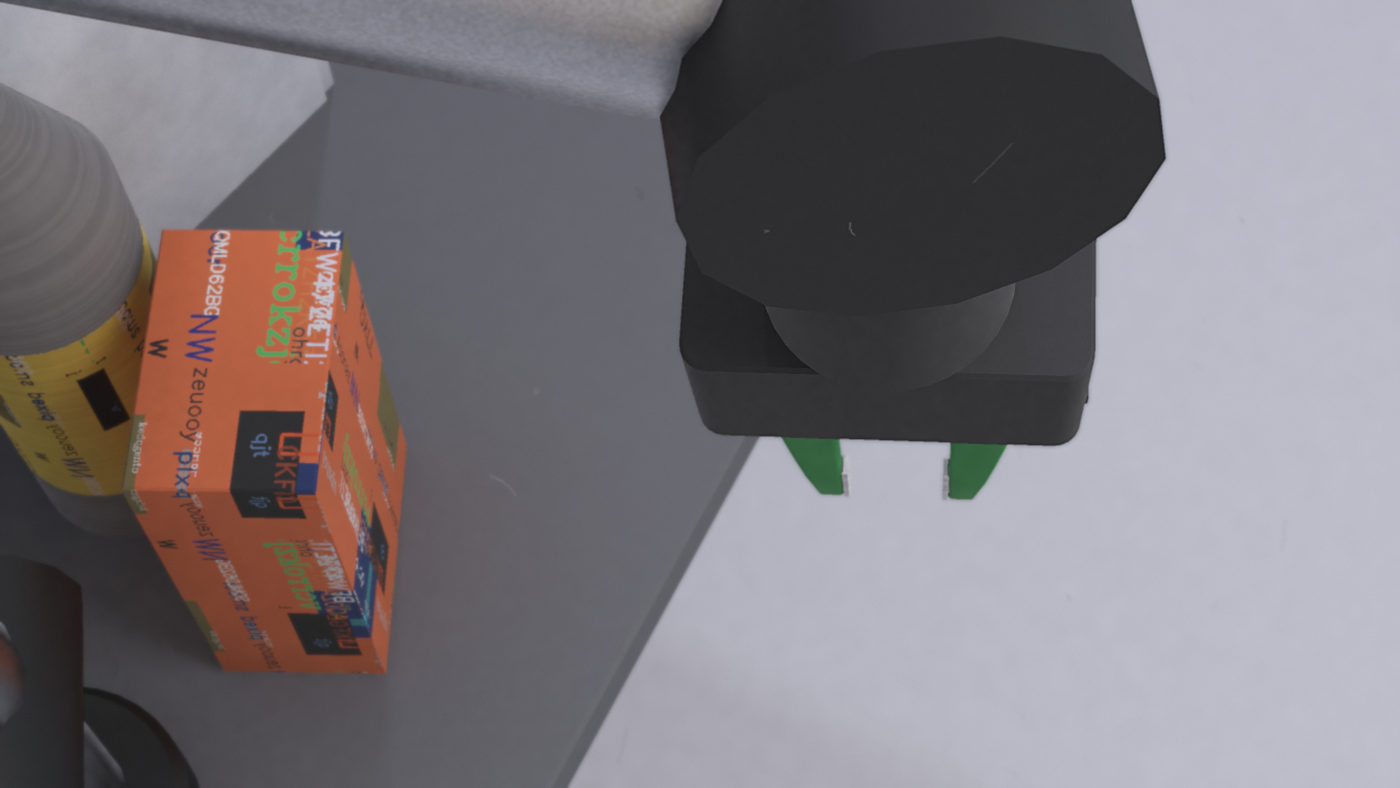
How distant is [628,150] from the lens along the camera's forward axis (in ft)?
3.118

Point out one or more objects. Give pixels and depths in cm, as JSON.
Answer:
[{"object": "box", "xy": [269, 450], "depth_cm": 70.2}]

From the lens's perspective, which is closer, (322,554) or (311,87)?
(322,554)

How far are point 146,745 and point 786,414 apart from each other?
38.5 centimetres

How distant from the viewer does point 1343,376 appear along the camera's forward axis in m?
1.655

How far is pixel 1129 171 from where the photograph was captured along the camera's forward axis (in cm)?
33.8

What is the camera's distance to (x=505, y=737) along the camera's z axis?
82.9cm

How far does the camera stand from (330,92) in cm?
96.6

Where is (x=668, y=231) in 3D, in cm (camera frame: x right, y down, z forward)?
(-1.3, -6.9, 93.1)

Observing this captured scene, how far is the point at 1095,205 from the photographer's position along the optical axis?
0.346 metres

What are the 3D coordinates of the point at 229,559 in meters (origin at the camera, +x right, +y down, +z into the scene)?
(-0.159, 0.056, 0.744)

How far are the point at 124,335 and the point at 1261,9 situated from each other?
1282 millimetres

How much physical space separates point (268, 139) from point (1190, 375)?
2.980ft

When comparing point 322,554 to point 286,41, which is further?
point 322,554

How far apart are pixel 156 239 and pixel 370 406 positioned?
0.567 ft

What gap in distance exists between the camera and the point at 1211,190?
5.686 ft

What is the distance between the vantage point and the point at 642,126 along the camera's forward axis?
0.956 meters

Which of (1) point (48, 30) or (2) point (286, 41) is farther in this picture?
(1) point (48, 30)
